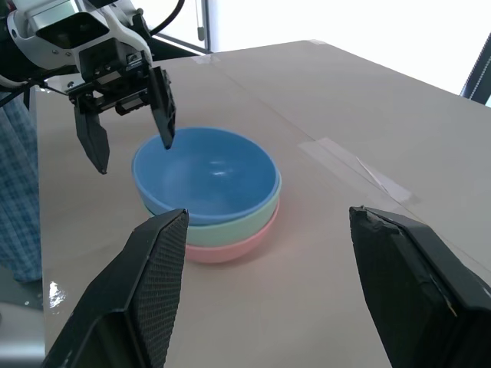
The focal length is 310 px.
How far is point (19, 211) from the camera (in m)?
0.841
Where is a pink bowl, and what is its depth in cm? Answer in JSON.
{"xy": [203, 254], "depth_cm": 26.2}
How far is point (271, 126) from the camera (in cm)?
51.6
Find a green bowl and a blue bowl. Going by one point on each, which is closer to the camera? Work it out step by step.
Green bowl: at (232, 231), depth ≈ 24.5 cm
Blue bowl: at (215, 174), depth ≈ 33.5 cm
Comparison: 24.5 < 33.5
Closer: green bowl
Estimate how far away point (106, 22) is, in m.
0.216
